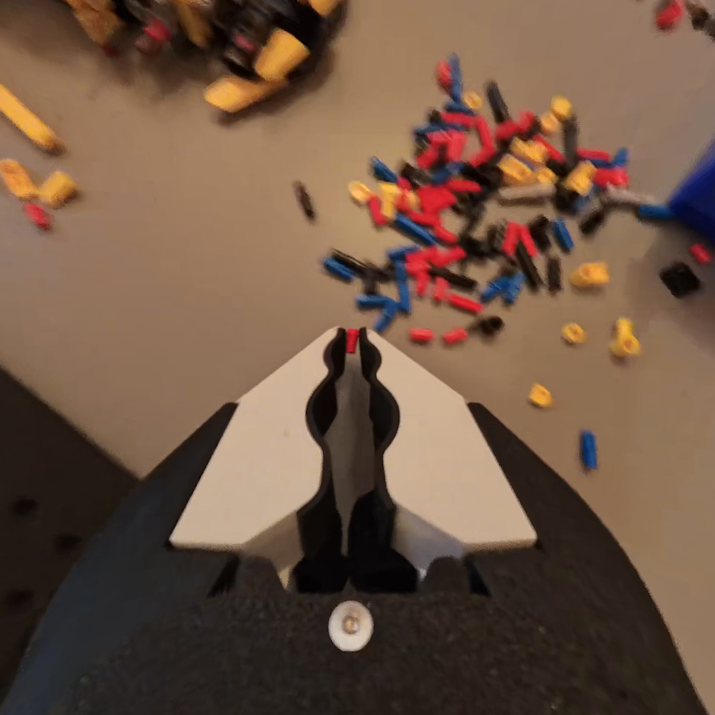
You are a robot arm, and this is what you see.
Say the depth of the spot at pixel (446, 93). 19.2 cm
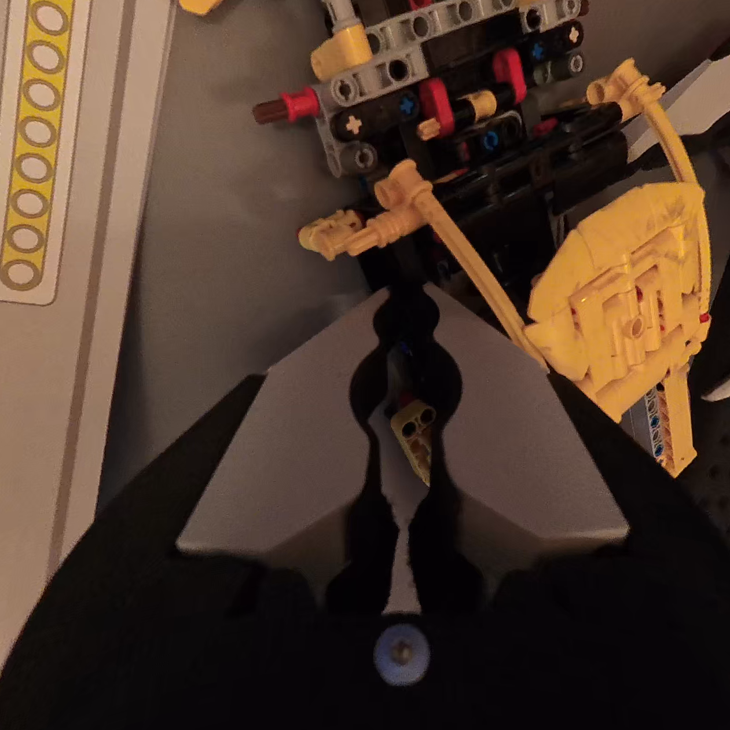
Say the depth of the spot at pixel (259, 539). 6.9 cm
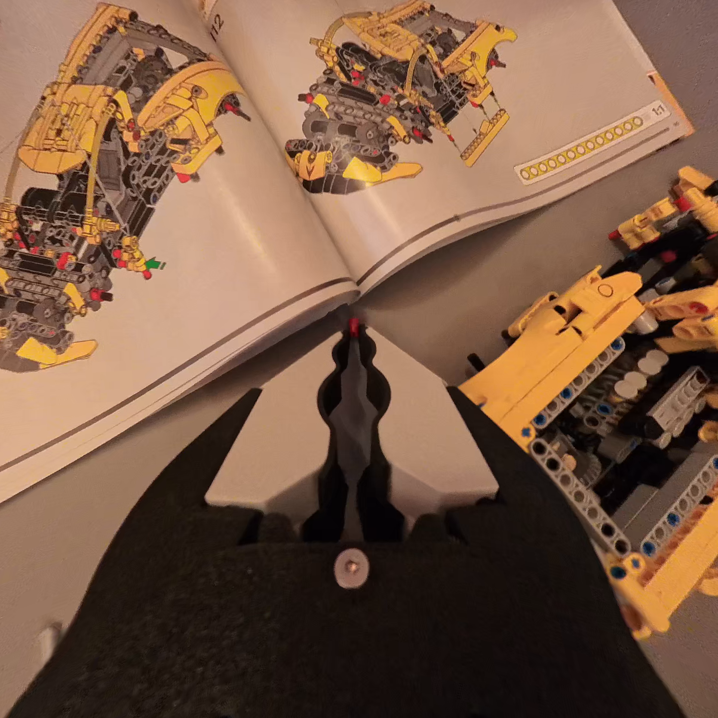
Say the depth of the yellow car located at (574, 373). 11.7 cm
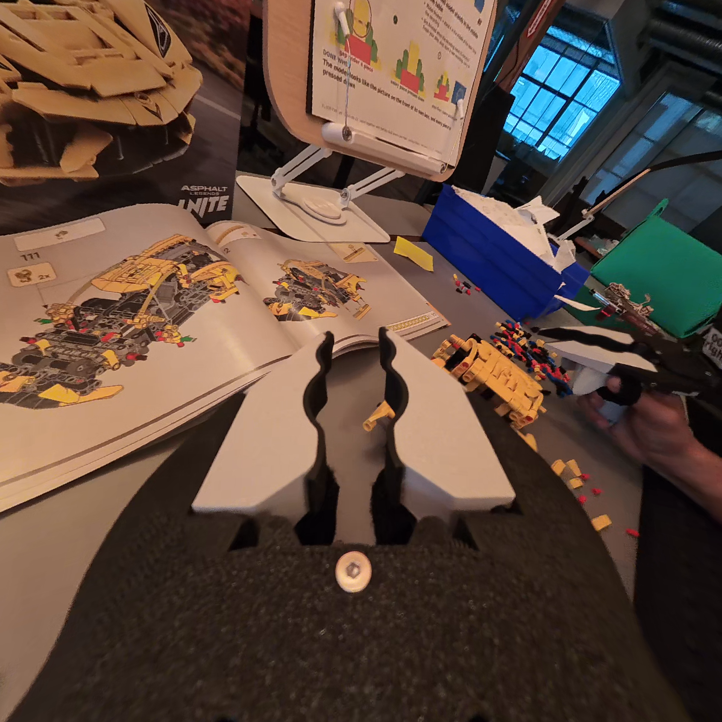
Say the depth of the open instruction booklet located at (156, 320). 20.4 cm
